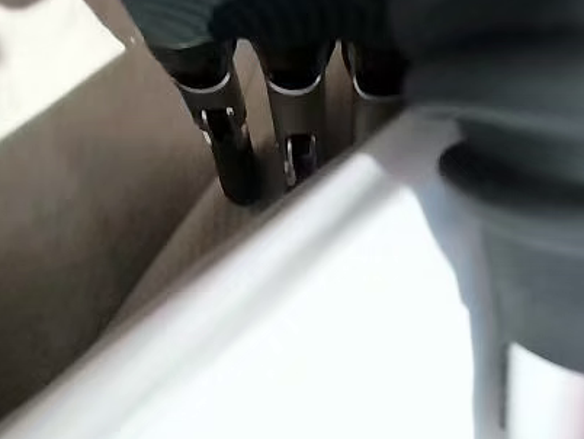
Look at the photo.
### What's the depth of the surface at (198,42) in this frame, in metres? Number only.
0.104

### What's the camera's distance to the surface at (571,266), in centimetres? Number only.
6.7

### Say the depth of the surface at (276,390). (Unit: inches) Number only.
3.3

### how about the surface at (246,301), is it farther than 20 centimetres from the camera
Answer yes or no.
No

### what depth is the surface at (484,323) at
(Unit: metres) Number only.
0.094

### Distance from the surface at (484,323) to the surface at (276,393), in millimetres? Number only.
47

